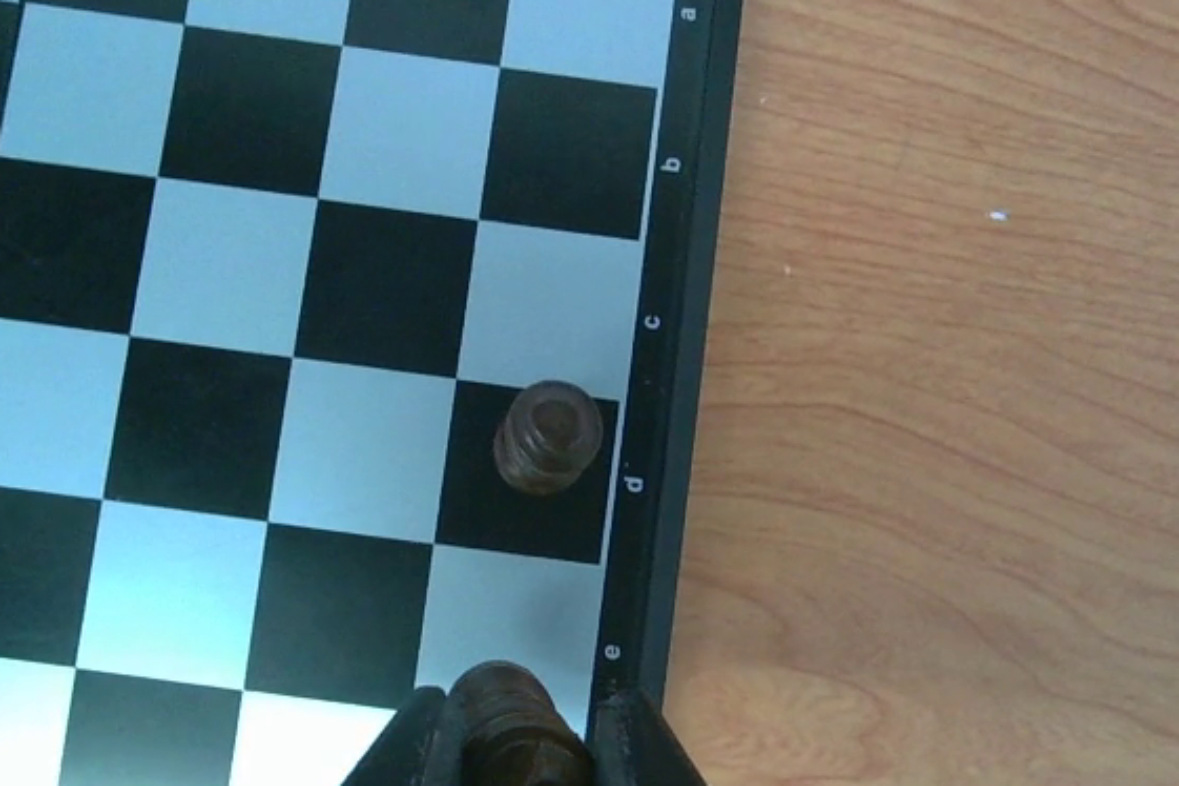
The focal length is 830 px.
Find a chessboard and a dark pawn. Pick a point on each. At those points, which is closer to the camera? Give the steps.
Chessboard: at (232, 228), depth ≈ 16.0 cm
Dark pawn: at (549, 438), depth ≈ 11.0 cm
Compare the depths: 11.0 < 16.0
Closer: dark pawn
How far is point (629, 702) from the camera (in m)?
0.083
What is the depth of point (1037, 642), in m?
0.175
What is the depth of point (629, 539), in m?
0.158
